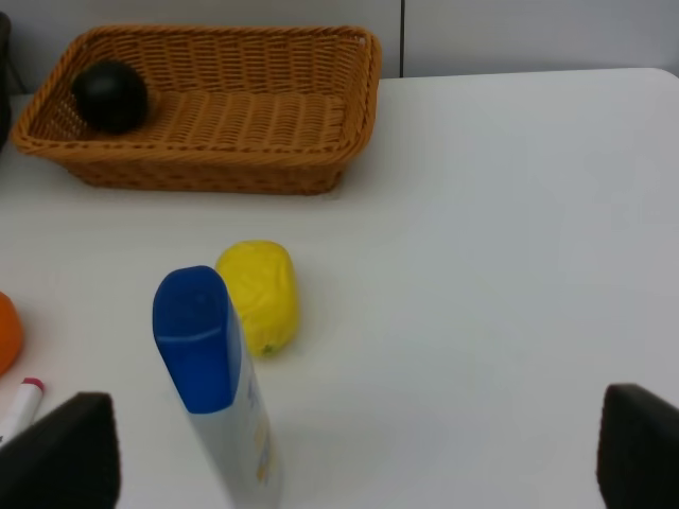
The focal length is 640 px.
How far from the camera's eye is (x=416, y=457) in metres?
0.39

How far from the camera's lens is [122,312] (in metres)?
0.48

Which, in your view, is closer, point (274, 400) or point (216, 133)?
point (274, 400)

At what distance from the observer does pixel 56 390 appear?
0.44m

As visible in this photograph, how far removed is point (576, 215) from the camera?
522 mm

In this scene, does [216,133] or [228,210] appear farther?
[216,133]

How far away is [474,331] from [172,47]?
0.41 metres

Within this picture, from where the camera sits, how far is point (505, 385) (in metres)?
0.42

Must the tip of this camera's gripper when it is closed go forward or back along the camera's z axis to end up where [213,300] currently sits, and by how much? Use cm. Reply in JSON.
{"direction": "forward", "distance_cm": 13.7}

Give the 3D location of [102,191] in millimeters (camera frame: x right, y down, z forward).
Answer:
(-211, -61, 576)

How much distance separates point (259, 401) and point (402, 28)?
48.2 centimetres

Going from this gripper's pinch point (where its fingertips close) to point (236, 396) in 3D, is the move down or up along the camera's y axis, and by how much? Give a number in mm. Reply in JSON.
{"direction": "down", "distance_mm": 29}

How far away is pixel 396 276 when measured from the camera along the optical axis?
490mm

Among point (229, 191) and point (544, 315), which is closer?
point (544, 315)

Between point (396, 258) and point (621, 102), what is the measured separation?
29.8 cm

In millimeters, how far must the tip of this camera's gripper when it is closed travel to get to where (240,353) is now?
164

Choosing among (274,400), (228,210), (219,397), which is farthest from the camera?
(228,210)

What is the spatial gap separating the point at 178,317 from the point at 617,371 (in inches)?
11.97

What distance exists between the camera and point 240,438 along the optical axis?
0.30 metres

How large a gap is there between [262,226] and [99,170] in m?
0.15

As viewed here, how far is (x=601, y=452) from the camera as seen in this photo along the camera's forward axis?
12.0 centimetres

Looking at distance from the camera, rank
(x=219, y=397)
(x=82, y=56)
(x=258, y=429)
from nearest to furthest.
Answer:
(x=219, y=397) < (x=258, y=429) < (x=82, y=56)

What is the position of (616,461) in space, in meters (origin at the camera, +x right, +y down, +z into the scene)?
(0.049, 0.036, 0.114)

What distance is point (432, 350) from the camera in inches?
17.38

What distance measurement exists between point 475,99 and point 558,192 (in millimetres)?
151

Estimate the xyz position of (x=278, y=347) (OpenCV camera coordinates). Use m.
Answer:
(-0.040, 0.059, 0.431)

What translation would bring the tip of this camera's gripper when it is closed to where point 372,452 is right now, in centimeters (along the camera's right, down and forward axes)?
(1.7, 8.8, 27.4)
